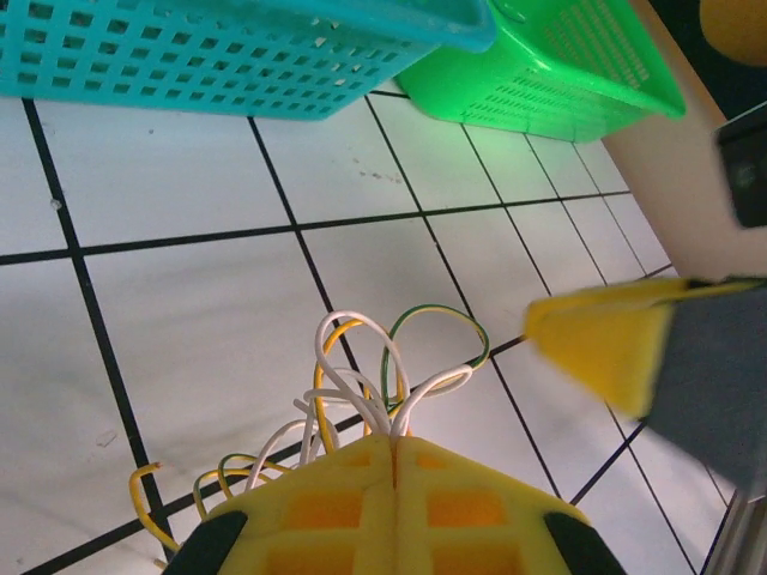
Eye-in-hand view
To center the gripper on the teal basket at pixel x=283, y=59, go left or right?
Left.

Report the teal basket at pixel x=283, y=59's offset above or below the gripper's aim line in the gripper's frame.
2.8 in up.

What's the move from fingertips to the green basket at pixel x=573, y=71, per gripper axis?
4.8 in to the right / 2.5 in up / 10.6 in forward.

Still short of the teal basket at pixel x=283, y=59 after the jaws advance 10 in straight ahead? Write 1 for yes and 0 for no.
0

